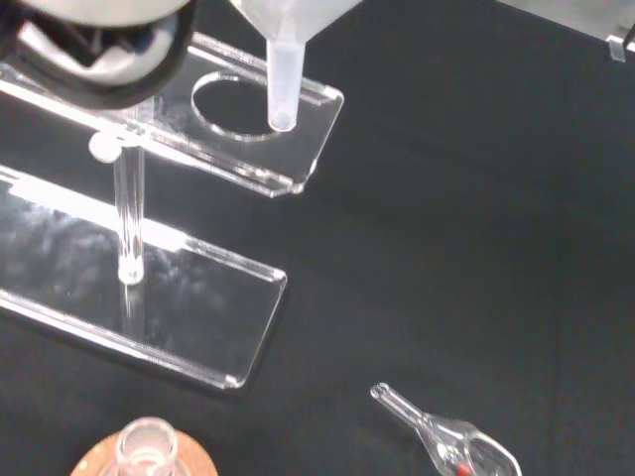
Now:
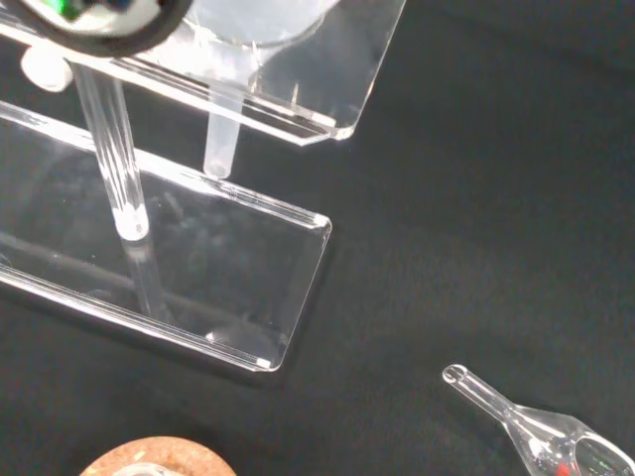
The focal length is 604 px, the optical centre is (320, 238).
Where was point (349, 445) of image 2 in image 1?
[296, 445]
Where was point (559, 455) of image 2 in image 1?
[458, 455]
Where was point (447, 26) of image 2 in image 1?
[381, 136]
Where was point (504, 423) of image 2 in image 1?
[417, 429]
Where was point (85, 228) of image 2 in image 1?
[92, 274]
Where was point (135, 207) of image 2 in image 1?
[135, 257]
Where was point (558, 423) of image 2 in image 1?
[457, 428]
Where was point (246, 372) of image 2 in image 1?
[217, 389]
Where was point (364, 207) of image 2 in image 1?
[313, 267]
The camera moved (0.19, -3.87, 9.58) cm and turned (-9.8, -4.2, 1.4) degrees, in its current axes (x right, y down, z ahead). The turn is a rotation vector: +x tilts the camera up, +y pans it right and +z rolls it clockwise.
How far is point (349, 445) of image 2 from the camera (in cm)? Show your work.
Same point in image 1: (296, 445)
Lens distortion: small
Corrected for the turn = (296, 445) rotated by (9.8, 4.2, -1.4) degrees = (344, 335)
Parallax in y = 335 − 445 = -110 px
Pixels from centre = 335 − 238 = 97 px
Depth = (focal length × move down − pixels from centre × move ahead) / parallax = (604 × (-3.87) − 97 × 9.58) / (-110) = (-2337.48 − 929.26) / (-110) = -3266.74 / (-110) = 29.7 cm
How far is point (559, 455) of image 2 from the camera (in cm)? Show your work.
Same point in image 1: (458, 455)
Lens distortion: small
Corrected for the turn = (458, 455) rotated by (9.8, 4.2, -1.4) degrees = (502, 343)
Parallax in y = 343 − 455 = -112 px
Pixels from centre = 343 − 238 = 105 px
Depth = (focal length × move down − pixels from centre × move ahead) / parallax = (604 × (-3.87) − 105 × 9.58) / (-112) = (-2337.48 − 1005.9) / (-112) = -3343.38 / (-112) = 29.9 cm
